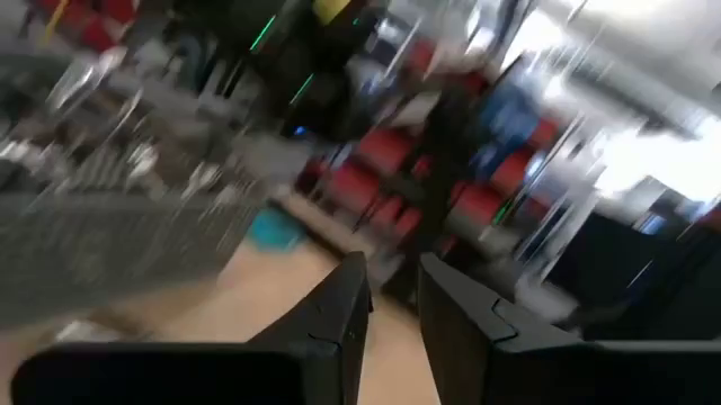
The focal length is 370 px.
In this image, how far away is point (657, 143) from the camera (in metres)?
3.133

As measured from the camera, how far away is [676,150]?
308.4cm

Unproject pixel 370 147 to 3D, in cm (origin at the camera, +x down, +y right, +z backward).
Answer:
(-39.9, 4.5, -250.9)

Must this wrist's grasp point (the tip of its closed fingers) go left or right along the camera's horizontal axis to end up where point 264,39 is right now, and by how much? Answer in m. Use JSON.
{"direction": "left", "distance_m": 0.084}

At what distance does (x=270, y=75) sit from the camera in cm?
29.4

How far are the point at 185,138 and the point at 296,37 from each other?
21.3 cm

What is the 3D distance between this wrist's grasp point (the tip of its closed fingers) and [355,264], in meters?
0.020

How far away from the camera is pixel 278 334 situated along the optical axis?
60 millimetres

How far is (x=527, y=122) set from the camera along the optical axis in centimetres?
145.5

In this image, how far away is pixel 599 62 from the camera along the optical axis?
318.4 cm

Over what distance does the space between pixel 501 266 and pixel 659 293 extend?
63.2cm

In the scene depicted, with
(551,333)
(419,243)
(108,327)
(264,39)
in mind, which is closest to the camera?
(551,333)

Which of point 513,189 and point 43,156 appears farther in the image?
point 513,189

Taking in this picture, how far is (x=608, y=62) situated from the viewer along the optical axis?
3.162 m

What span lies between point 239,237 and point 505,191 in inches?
86.82

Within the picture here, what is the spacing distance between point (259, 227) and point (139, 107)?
346 mm

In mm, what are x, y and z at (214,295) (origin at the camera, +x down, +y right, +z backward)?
(113, -188, -460)

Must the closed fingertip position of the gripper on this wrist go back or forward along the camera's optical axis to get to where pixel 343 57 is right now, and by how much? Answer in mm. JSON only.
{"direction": "forward", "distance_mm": 209}

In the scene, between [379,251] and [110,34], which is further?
[110,34]

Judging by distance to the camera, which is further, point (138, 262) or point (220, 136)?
point (220, 136)

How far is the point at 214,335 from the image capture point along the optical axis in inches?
15.87

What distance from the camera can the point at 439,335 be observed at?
0.084 m

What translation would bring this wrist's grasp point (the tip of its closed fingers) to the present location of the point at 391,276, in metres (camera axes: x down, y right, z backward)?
(0.125, 0.047, -0.641)

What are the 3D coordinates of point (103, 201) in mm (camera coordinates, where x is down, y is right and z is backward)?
(-3, -204, -284)

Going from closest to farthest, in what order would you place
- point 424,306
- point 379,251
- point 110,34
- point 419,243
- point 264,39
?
point 424,306 < point 264,39 < point 419,243 < point 379,251 < point 110,34

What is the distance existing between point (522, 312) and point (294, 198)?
2.863 ft

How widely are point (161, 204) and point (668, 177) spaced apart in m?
3.947
